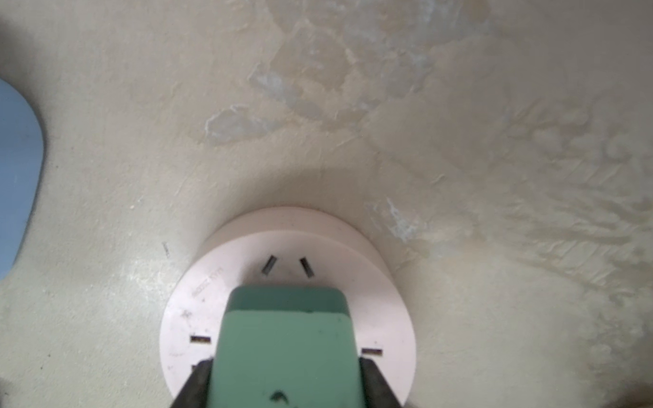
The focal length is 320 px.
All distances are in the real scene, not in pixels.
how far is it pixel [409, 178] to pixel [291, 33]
0.072 m
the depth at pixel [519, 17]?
0.129 m
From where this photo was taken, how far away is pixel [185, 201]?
0.136 m
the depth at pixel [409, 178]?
0.141 m
